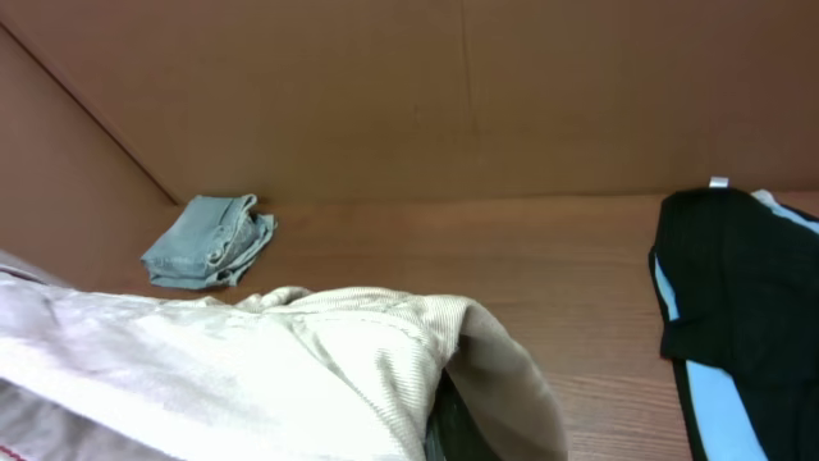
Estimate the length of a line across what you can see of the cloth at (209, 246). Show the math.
True span ≈ 26.5 cm
Endpoints: (174, 287), (253, 196)
Span in pixels = sqrt((253 - 174)^2 + (287 - 196)^2) = 121 px
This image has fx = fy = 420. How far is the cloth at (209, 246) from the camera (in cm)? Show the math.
Depth = focal length * true span / span in pixels = 420 * 26.5 / 121 = 92.0 cm
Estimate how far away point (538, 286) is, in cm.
71.1
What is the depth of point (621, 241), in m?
0.733
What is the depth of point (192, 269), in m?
0.904
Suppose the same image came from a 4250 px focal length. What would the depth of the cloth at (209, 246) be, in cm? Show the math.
Depth = focal length * true span / span in pixels = 4250 * 26.5 / 121 = 930.8 cm
